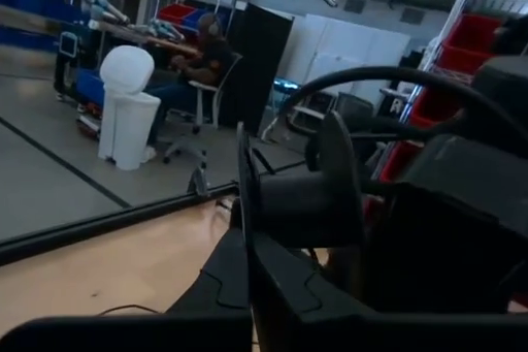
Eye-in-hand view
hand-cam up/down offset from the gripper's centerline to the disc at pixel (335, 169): Up by 17 mm.
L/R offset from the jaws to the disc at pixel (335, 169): Right by 36 mm.
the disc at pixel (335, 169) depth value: 134 mm.
